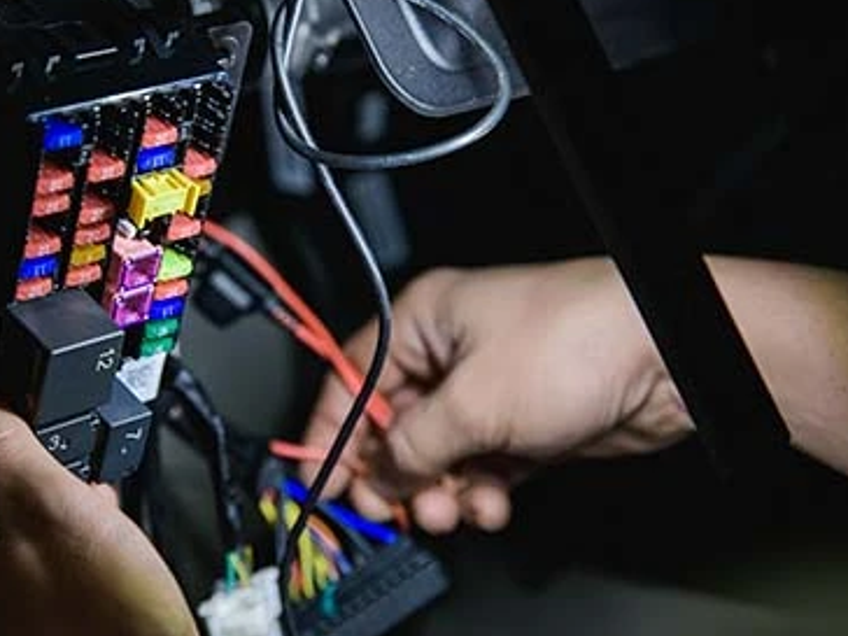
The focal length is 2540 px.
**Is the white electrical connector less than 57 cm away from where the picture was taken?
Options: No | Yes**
No

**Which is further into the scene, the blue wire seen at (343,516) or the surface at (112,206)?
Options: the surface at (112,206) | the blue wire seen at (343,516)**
the blue wire seen at (343,516)

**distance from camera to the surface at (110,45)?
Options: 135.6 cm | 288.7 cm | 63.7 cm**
63.7 cm

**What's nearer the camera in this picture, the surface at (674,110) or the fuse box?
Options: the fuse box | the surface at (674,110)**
the fuse box

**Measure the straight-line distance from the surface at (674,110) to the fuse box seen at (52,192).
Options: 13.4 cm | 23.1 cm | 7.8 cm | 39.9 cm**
39.9 cm

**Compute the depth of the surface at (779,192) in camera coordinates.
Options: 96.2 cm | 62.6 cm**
96.2 cm

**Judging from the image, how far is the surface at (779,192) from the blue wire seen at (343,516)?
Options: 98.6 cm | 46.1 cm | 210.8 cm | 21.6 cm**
21.6 cm

